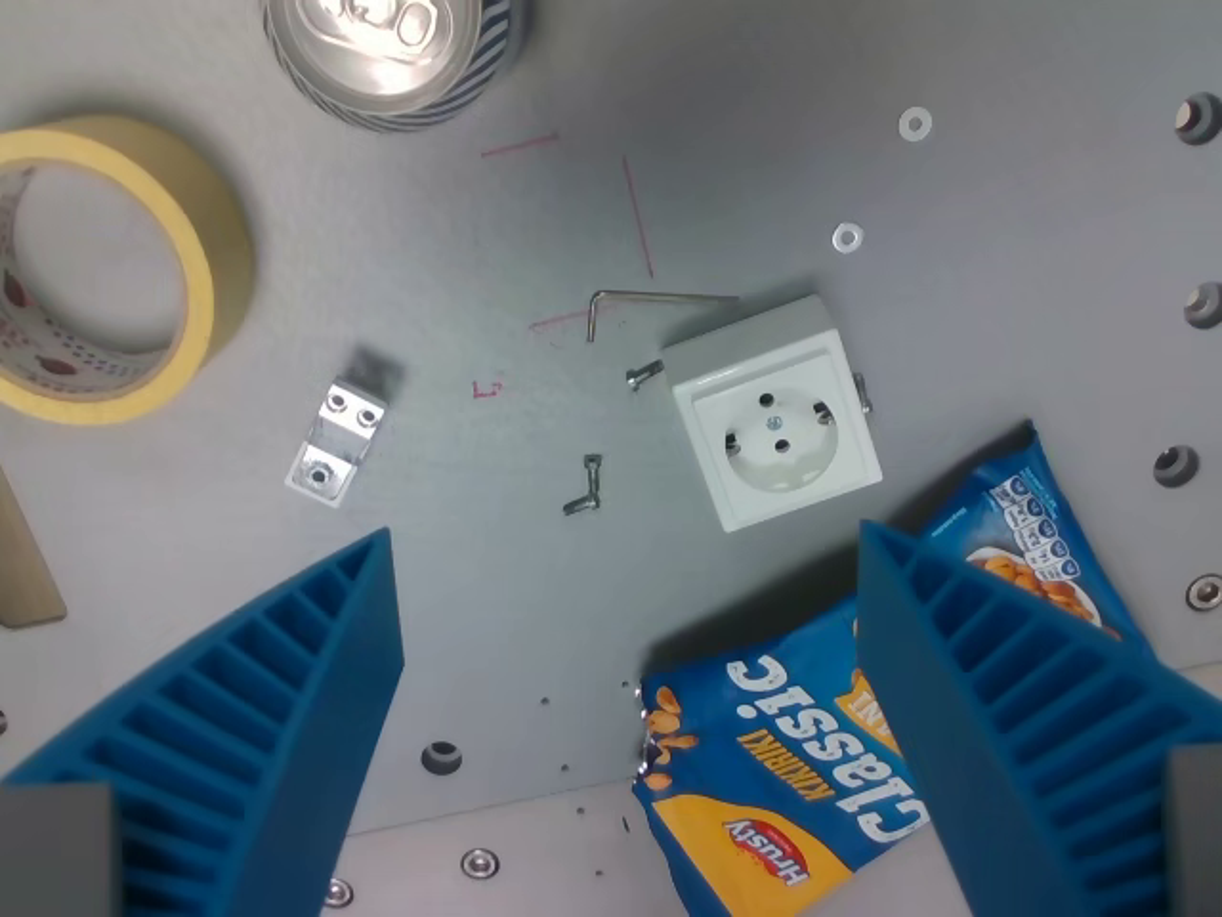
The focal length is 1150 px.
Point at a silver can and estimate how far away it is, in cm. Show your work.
Location: (392, 54)
Endpoints: (279, 65), (505, 65)
Size in pixels = 505 - 279 = 226 px
True size ≈ 6.8 cm
Depth = focal length × true size / size in pixels = 1150 × 6.8 / 226 = 34.6 cm
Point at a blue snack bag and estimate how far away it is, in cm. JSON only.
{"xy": [841, 765], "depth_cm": 48.0}
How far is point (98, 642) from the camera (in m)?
0.50
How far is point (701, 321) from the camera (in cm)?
44.4
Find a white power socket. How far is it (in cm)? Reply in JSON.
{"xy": [776, 432], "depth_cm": 42.9}
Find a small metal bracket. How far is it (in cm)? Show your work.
Location: (340, 440)
Endpoints: (312, 426), (365, 452)
Size in pixels = √((365 - 312)² + (452 - 426)²) = 59 px
True size ≈ 2.2 cm
Depth = focal length × true size / size in pixels = 1150 × 2.2 / 59 = 42.9 cm
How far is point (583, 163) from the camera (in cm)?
41.8
